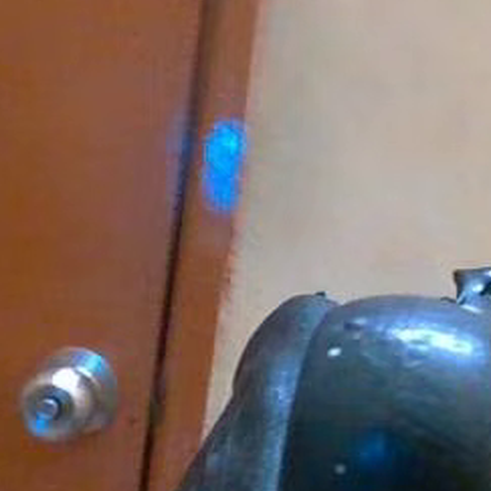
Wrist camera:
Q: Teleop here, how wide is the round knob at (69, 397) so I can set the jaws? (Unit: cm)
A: 6.9 cm.
